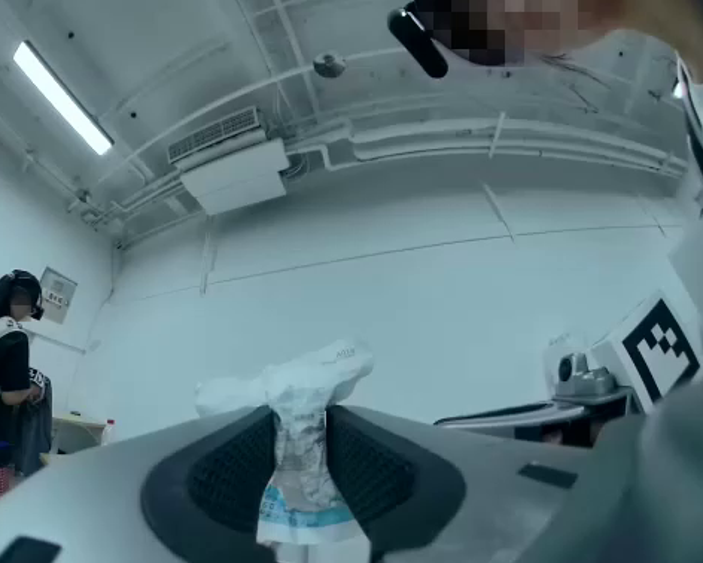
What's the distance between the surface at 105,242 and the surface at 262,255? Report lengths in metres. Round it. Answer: 2.6m
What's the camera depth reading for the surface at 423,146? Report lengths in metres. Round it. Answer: 1.7m
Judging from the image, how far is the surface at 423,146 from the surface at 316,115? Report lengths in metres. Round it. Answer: 0.9m
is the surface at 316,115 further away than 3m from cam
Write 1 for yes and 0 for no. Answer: 0
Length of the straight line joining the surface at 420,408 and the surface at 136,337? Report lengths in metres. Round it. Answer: 2.6m
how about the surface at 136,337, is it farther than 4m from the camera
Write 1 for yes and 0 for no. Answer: 0
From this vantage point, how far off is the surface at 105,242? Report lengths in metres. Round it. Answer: 1.9m
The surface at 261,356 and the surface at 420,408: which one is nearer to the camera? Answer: the surface at 420,408
